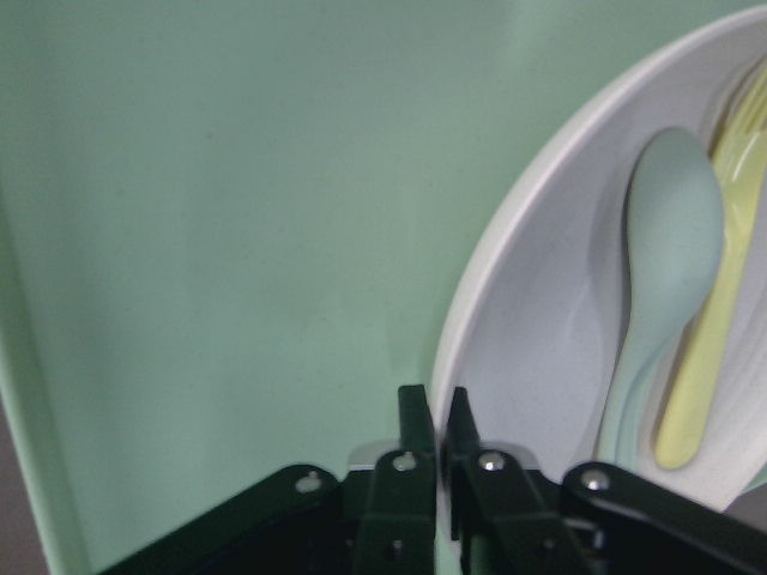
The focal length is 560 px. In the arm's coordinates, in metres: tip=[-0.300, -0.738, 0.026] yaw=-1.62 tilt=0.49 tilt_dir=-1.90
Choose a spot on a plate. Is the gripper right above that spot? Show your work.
Plate: at (533, 328)
Where the gripper would land: (401, 389)
Gap right in the image ≈ 0.038 m
Gap up in the image ≈ 0.019 m
Image right, in the arm's axes = (cos(yaw), sin(yaw)) = (cos(-1.62), sin(-1.62)) = (-0.049, -0.999)
Image up, in the arm's axes = (-sin(yaw), cos(yaw)) = (0.999, -0.049)
Move = gap right * image right + gap up * image up = 0.038 * (-0.049, -0.999) + 0.019 * (0.999, -0.049) = (0.017, -0.039) m
Goal = tip + move = (-0.300, -0.738) + (0.017, -0.039) = (-0.283, -0.777) m
Distance to move = sqrt(0.017^2 + (-0.039)^2) = 0.043 m
Lined up (within 0.02 m)? 0.043 >= 0.02, so no
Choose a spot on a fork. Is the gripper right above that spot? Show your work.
Fork: at (741, 146)
Where the gripper would land: (401, 389)
Gap right in the image ≈ 0.109 m
Gap up in the image ≈ 0.070 m
Image right, in the arm's axes = (cos(yaw), sin(yaw)) = (cos(-1.62), sin(-1.62)) = (-0.049, -0.999)
Image up, in the arm's axes = (-sin(yaw), cos(yaw)) = (0.999, -0.049)
Move = gap right * image right + gap up * image up = 0.109 * (-0.049, -0.999) + 0.070 * (0.999, -0.049) = (0.065, -0.112) m
Goal = tip + move = (-0.300, -0.738) + (0.065, -0.112) = (-0.235, -0.850) m
Distance to move = sqrt(0.065^2 + (-0.112)^2) = 0.129 m
Lined up (within 0.02 m)? 0.129 >= 0.02, so no
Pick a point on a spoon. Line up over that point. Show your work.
Spoon: at (675, 216)
Where the gripper would land: (401, 389)
Gap right in the image ≈ 0.082 m
Gap up in the image ≈ 0.051 m
Image right, in the arm's axes = (cos(yaw), sin(yaw)) = (cos(-1.62), sin(-1.62)) = (-0.049, -0.999)
Image up, in the arm's axes = (-sin(yaw), cos(yaw)) = (0.999, -0.049)
Move = gap right * image right + gap up * image up = 0.082 * (-0.049, -0.999) + 0.051 * (0.999, -0.049) = (0.047, -0.084) m
Goal = tip + move = (-0.300, -0.738) + (0.047, -0.084) = (-0.253, -0.822) m
Distance to move = sqrt(0.047^2 + (-0.084)^2) = 0.096 m
Lined up before the move (within 0.02 m)? 0.096 >= 0.02, so no
